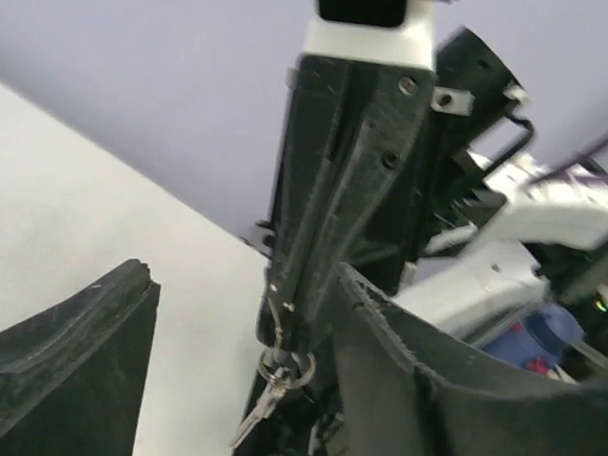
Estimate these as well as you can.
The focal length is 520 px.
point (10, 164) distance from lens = 62.9 cm
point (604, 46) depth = 69.3 cm
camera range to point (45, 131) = 71.2 cm
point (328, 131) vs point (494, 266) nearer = point (328, 131)
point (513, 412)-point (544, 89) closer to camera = point (513, 412)
